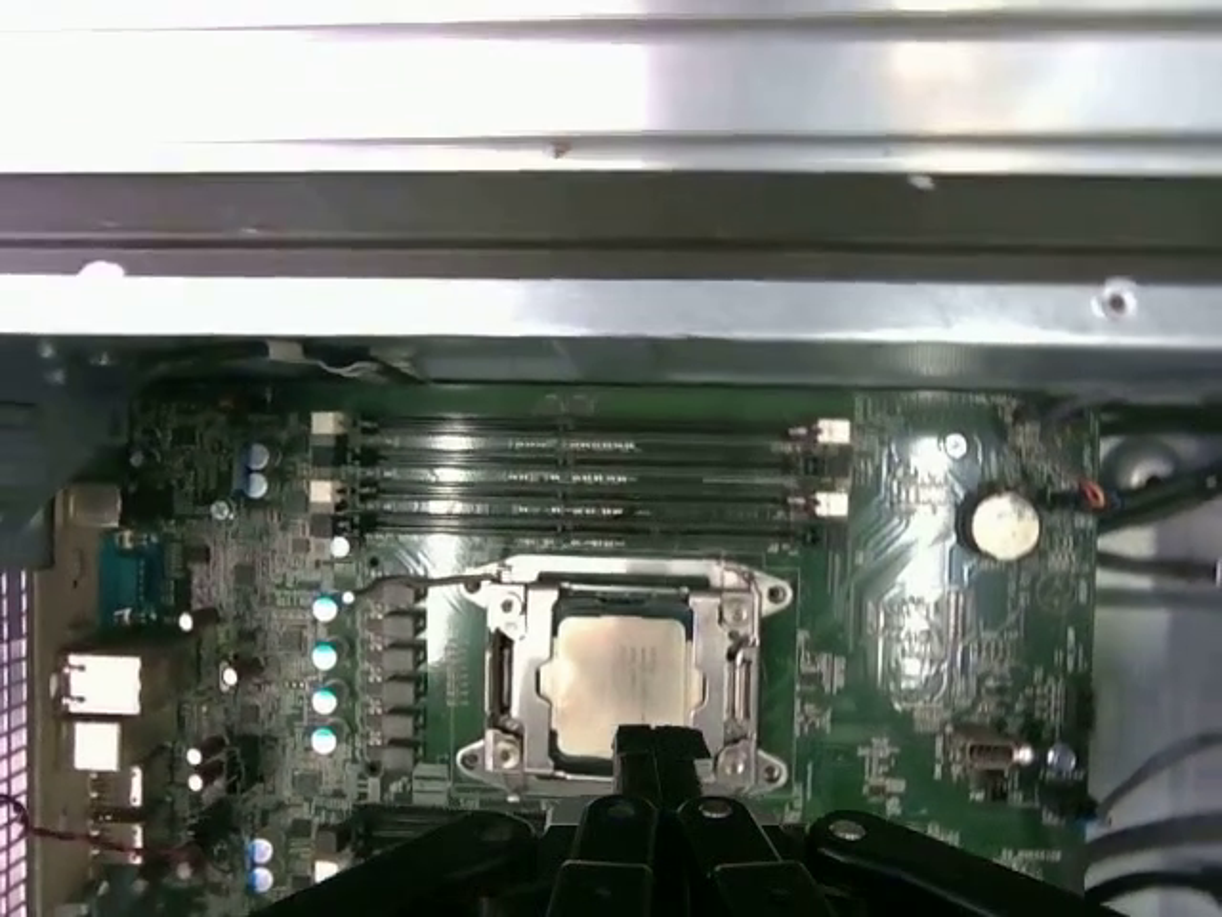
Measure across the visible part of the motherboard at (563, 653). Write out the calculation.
True size ~ 30.7 cm
Opposite edges: (86, 645), (1090, 663)
Size in the image = sqrt((1090 - 86)**2 + (663 - 645)**2) = 1004 px
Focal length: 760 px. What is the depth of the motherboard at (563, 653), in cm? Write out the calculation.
Depth = focal length * true size / size in the image = 760 * 30.7 / 1004 = 23.2 cm
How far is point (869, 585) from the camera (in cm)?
23.5
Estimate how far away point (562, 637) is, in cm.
23.2
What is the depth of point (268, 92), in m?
0.257
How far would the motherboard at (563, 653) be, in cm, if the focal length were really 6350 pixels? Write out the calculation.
Depth = focal length * true size / size in the image = 6350 * 30.7 / 1004 = 194.2 cm
